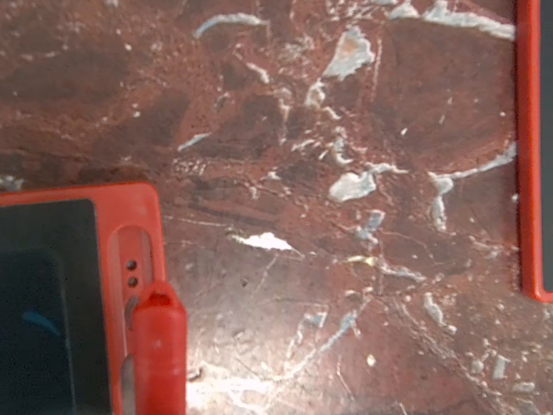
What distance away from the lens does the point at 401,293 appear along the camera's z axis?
142mm

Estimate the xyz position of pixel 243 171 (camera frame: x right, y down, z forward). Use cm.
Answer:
(-0.9, -0.8, 11.6)

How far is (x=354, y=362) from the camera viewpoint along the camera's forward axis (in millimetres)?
140

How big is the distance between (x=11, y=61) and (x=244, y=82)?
2.15 inches

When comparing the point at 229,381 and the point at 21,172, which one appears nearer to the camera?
the point at 21,172

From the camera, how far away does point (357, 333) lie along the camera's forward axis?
139 millimetres

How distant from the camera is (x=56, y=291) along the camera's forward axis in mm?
98

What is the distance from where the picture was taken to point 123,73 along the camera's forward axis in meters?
0.10

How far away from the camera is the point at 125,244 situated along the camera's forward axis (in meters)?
0.10

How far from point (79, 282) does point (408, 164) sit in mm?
91

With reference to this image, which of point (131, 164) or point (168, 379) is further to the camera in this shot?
point (131, 164)

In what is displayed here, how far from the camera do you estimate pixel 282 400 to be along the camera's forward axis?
13.3 centimetres

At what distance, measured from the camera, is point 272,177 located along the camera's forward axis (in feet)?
0.39

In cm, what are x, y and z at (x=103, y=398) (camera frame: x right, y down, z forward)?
(-4.2, 4.4, 10.7)

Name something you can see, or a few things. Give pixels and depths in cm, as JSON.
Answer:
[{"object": "red stylus", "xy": [161, 349], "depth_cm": 7.6}]

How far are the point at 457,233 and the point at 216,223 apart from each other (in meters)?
0.07

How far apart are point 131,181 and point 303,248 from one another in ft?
0.16

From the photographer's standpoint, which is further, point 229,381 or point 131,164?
point 229,381
